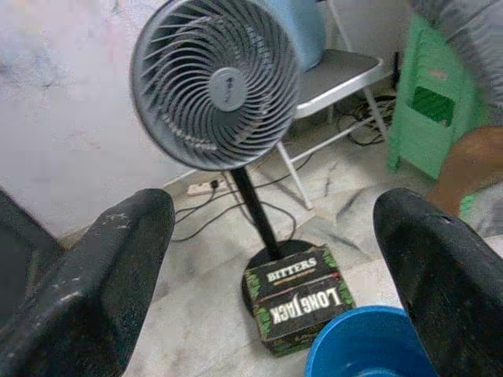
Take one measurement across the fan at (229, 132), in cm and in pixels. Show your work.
Real size ≈ 21.4 cm
Endpoints: (152, 138), (287, 128)
Apparent size = √((287 - 152)² + (138 - 128)²) = 135 px
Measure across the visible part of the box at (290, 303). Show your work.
Real size ≈ 23.0 cm
Endpoints: (254, 316), (346, 285)
Apparent size = √((346 - 254)² + (316 - 285)²) = 97 px
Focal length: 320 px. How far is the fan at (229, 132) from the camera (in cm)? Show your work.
Distance = focal length · real size / apparent size = 320 · 21.4 / 135 = 50.7 cm
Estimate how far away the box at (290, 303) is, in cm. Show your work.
Distance = focal length · real size / apparent size = 320 · 23.0 / 97 = 75.9 cm
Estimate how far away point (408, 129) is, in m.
1.00
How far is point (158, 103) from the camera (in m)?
0.44
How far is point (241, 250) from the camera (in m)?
1.09
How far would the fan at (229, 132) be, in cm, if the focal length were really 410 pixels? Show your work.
Distance = focal length · real size / apparent size = 410 · 21.4 / 135 = 65.0 cm
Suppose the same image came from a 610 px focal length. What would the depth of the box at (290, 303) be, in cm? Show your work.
Distance = focal length · real size / apparent size = 610 · 23.0 / 97 = 144.6 cm
